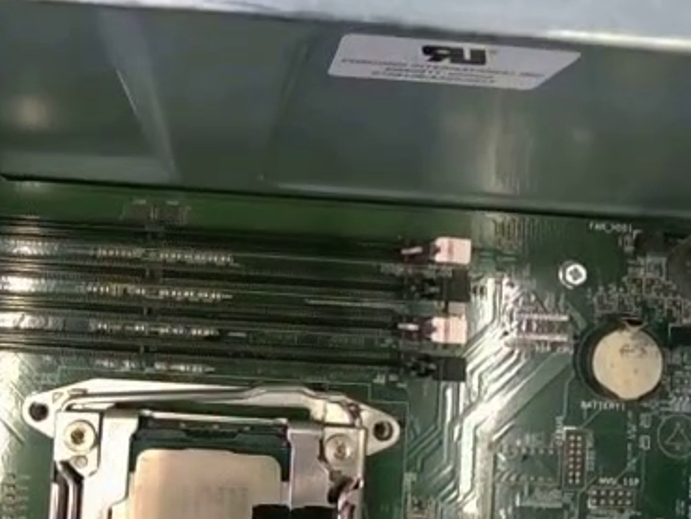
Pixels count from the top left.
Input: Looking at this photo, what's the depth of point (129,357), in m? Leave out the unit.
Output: 0.195
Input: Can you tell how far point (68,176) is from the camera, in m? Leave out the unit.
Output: 0.192
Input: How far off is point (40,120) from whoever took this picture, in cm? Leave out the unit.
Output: 14.3
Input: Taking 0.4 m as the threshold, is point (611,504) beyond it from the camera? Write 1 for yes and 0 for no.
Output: 0
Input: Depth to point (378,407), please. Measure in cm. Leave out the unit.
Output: 20.8
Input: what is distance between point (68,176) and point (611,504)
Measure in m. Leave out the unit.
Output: 0.176
